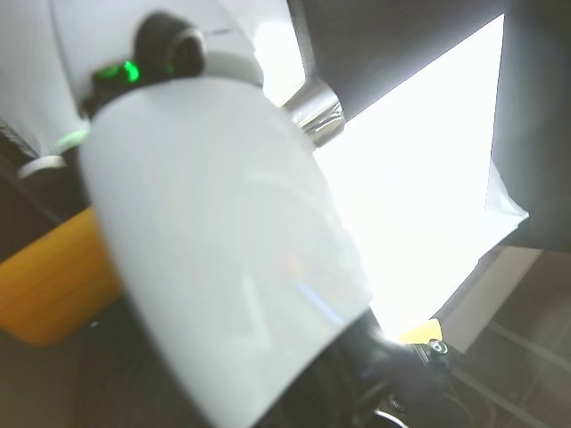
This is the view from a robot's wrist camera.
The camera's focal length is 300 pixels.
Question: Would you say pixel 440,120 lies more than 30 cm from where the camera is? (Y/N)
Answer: Y

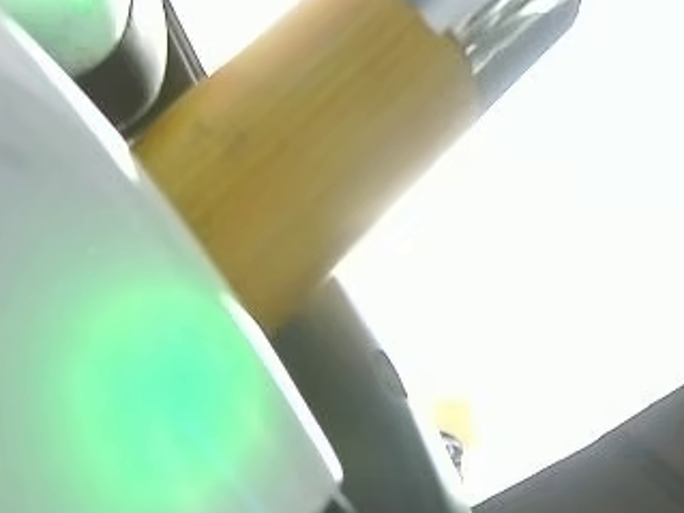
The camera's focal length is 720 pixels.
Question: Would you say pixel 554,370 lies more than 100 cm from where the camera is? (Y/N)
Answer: N

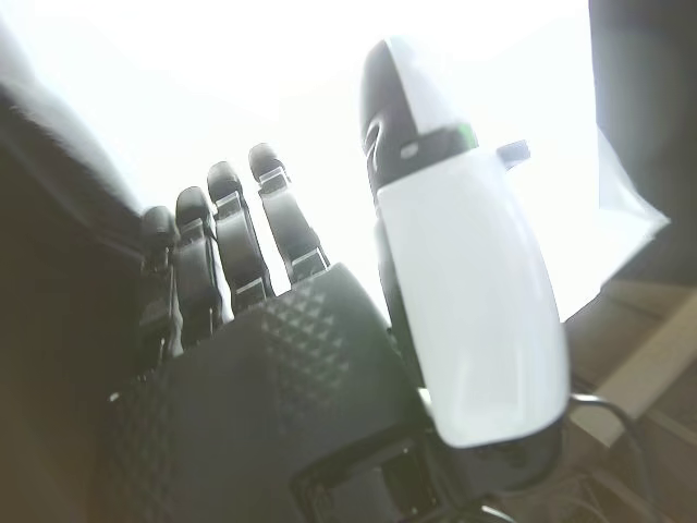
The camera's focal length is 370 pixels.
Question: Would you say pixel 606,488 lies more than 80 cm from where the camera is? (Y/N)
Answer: Y

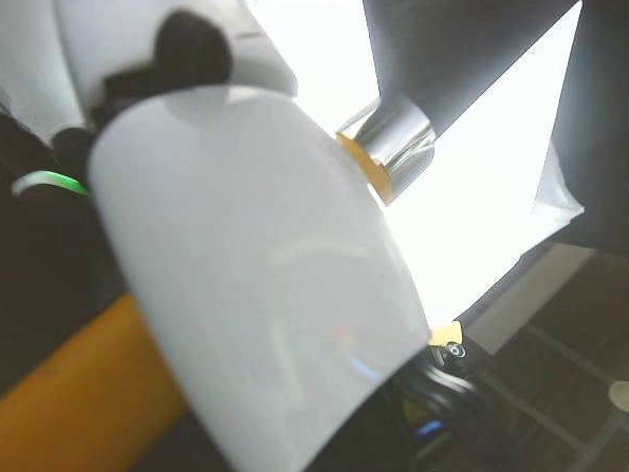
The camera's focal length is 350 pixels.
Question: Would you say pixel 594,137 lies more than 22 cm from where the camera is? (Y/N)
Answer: Y

